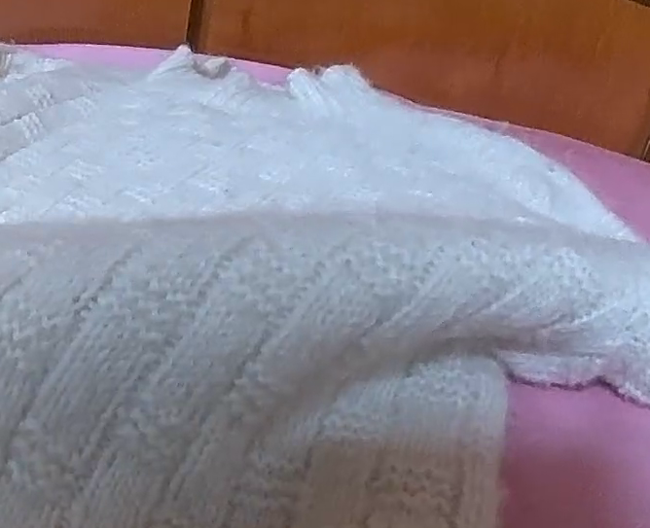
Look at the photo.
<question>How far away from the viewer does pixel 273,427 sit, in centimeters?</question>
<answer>15.5 centimeters</answer>
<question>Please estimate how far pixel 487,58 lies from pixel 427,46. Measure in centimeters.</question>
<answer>5.4 centimeters</answer>
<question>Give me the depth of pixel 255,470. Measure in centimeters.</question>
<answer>14.6 centimeters</answer>
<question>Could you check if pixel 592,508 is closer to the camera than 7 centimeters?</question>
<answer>No</answer>
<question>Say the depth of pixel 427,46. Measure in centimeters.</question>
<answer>51.3 centimeters</answer>
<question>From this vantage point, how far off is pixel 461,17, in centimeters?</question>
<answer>49.6 centimeters</answer>
